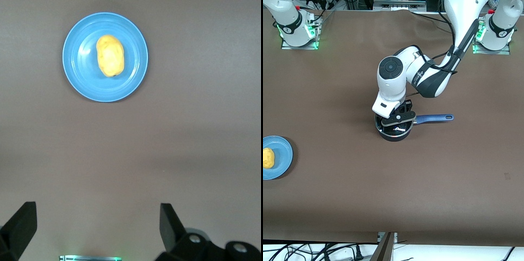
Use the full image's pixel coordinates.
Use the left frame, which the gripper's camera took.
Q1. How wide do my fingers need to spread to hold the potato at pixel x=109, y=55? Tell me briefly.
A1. Somewhere near 5.9 centimetres.

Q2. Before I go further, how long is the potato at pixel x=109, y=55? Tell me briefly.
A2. About 9.0 centimetres, I think.

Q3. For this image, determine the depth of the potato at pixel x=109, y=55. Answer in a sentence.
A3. I'd say 46.0 centimetres.

